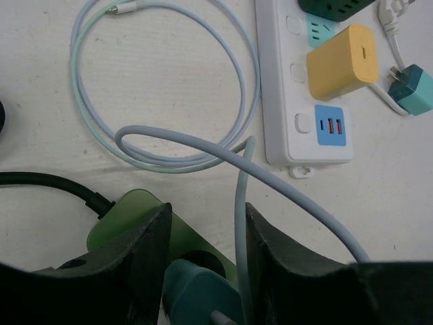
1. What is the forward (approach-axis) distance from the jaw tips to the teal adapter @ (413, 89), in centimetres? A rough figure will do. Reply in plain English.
17cm more.
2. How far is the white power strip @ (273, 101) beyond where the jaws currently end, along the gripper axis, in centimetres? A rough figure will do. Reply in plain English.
Something like 10cm.
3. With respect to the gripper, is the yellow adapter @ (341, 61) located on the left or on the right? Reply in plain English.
I'd say right.
